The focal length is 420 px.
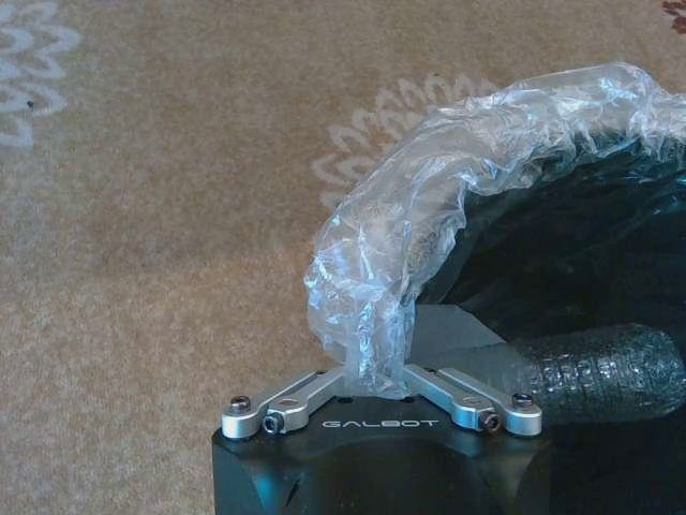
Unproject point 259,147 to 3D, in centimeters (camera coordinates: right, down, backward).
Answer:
(-10.7, -14.5, -52.8)

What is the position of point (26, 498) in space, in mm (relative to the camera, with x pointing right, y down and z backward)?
(-282, 207, -371)

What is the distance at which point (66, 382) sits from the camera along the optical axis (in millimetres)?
406

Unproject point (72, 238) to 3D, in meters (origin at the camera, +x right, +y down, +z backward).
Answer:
(-0.293, -0.027, -0.450)

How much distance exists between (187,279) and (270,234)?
0.10 metres

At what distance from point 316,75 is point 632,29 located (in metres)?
0.59

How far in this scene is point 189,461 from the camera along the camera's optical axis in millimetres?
403

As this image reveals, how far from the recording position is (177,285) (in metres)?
0.45

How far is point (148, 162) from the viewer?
49.4 cm

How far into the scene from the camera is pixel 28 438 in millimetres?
385

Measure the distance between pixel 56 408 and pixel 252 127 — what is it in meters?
0.37

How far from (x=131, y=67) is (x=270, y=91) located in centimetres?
17.6

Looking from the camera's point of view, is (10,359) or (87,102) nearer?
(10,359)

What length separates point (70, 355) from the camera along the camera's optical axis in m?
0.41

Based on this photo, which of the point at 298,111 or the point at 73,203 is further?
the point at 298,111

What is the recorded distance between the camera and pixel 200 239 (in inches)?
18.74

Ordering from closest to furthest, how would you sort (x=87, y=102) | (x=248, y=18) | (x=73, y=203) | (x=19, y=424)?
(x=19, y=424), (x=73, y=203), (x=87, y=102), (x=248, y=18)

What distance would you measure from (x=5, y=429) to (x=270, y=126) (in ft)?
1.39

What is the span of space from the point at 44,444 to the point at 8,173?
0.29 metres

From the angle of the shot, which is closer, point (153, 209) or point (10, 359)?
point (10, 359)

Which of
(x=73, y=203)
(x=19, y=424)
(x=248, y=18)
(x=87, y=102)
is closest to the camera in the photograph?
(x=19, y=424)

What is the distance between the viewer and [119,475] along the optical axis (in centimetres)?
38.9

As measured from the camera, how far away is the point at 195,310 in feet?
1.48
